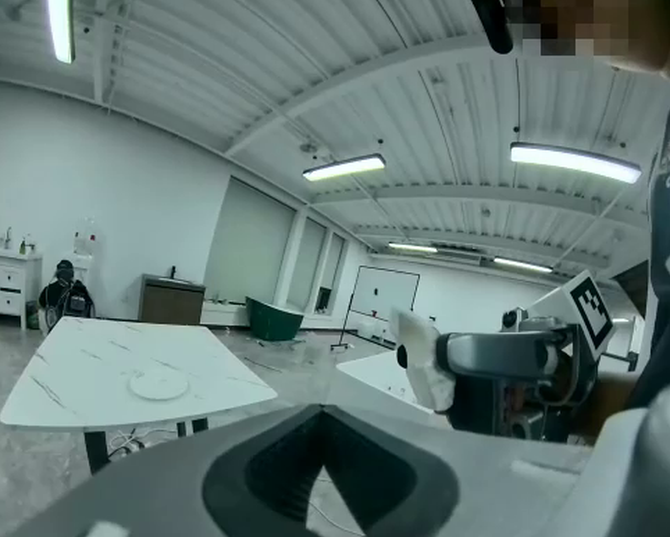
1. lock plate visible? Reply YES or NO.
NO.
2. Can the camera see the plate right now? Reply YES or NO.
YES.
